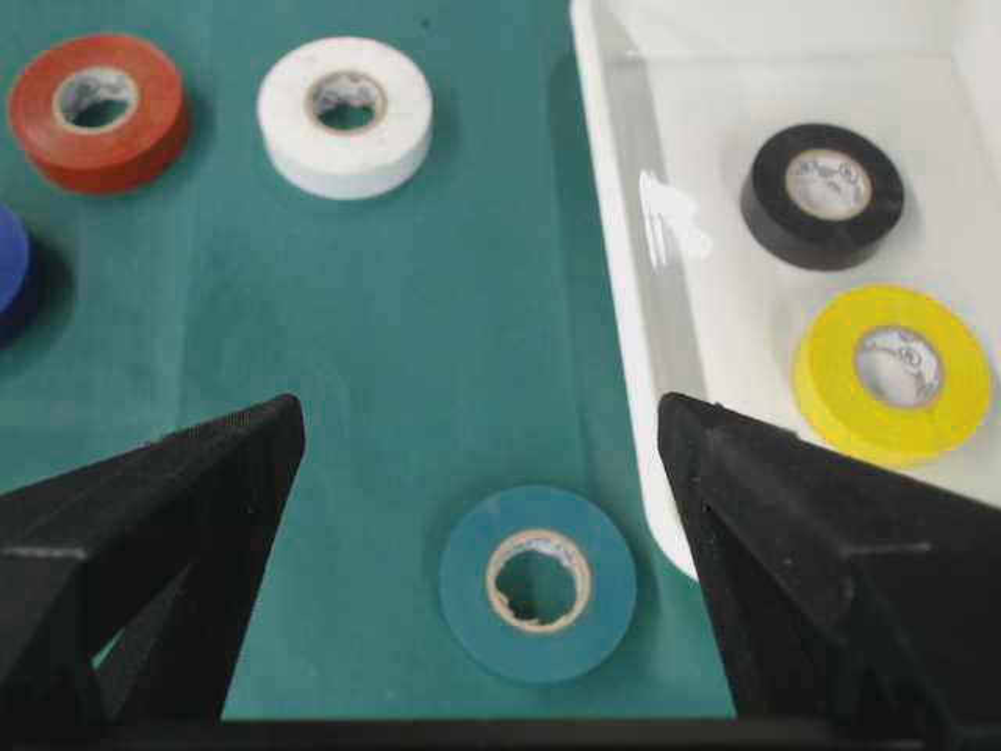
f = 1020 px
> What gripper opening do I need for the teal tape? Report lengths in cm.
7.1 centimeters
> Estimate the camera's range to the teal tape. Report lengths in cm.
35.7 centimeters
